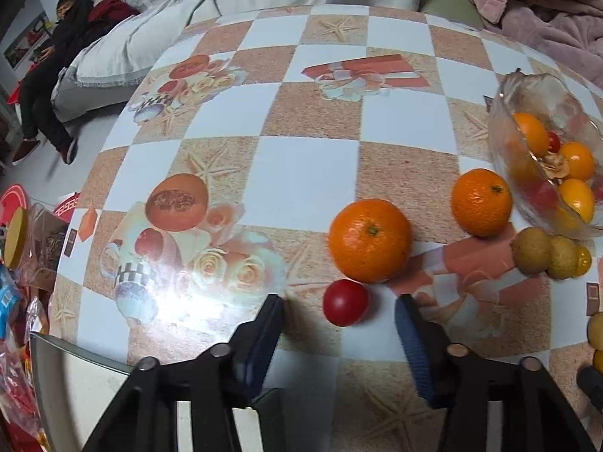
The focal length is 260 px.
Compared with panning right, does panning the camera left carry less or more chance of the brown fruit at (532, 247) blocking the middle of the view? less
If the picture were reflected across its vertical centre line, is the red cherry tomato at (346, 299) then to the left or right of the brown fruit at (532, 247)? right
